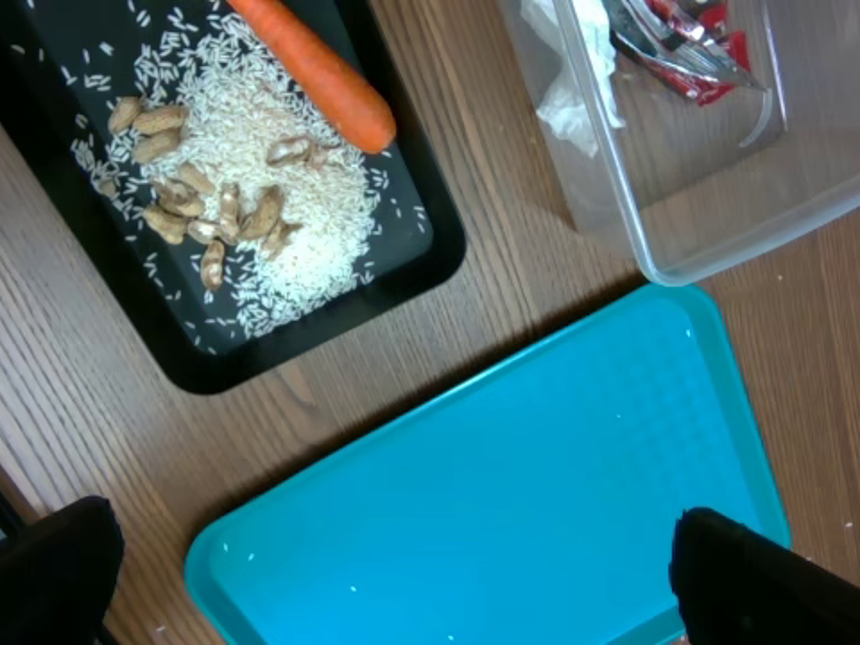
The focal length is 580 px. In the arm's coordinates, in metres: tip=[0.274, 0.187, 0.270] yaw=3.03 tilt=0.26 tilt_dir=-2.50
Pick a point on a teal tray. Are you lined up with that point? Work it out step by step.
Teal tray: pixel (477, 529)
Spot straight below the gripper: (311, 258)
Offset right in the picture ≈ 0.117 m
Offset up in the picture ≈ -0.205 m
Picture right, in the arm's axes = (cos(yaw), sin(yaw)) = (cos(3.03), sin(3.03)) = (-0.994, 0.111)
Picture up, in the arm's axes = (-sin(yaw), cos(yaw)) = (-0.111, -0.994)
Move = offset right * picture right + offset up * picture up = 0.117 * (-0.994, 0.111) + (-0.205) * (-0.111, -0.994) = (-0.094, 0.217) m
New position = tip + move = (0.274, 0.187) + (-0.094, 0.217) = (0.180, 0.404) m
Distance to move = sqrt((-0.094)^2 + 0.217^2) = 0.236 m
Lined up (within 0.02 m)? 0.236 >= 0.02, so no
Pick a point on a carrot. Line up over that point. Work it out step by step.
Carrot: pixel (350, 101)
Spot straight below the gripper: (311, 258)
Offset right in the picture ≈ 0.021 m
Offset up in the picture ≈ 0.087 m
Picture right, in the arm's axes = (cos(yaw), sin(yaw)) = (cos(3.03), sin(3.03)) = (-0.994, 0.111)
Picture up, in the arm's axes = (-sin(yaw), cos(yaw)) = (-0.111, -0.994)
Move = offset right * picture right + offset up * picture up = 0.021 * (-0.994, 0.111) + 0.087 * (-0.111, -0.994) = (-0.031, -0.084) m
New position = tip + move = (0.274, 0.187) + (-0.031, -0.084) = (0.243, 0.103) m
Distance to move = sqrt((-0.031)^2 + (-0.084)^2) = 0.090 m
Lined up already (within 0.02 m)? 0.090 >= 0.02, so no
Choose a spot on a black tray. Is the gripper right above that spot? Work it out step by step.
Black tray: pixel (206, 355)
Spot straight below the gripper: (311, 258)
Offset right in the picture ≈ -0.066 m
Offset up in the picture ≈ -0.061 m
Picture right, in the arm's axes = (cos(yaw), sin(yaw)) = (cos(3.03), sin(3.03)) = (-0.994, 0.111)
Picture up, in the arm's axes = (-sin(yaw), cos(yaw)) = (-0.111, -0.994)
Move = offset right * picture right + offset up * picture up = -0.066 * (-0.994, 0.111) + (-0.061) * (-0.111, -0.994) = (0.072, 0.053) m
New position = tip + move = (0.274, 0.187) + (0.072, 0.053) = (0.346, 0.240) m
Distance to move = sqrt(0.072^2 + 0.053^2) = 0.089 m
Lined up (within 0.02 m)? 0.089 >= 0.02, so no
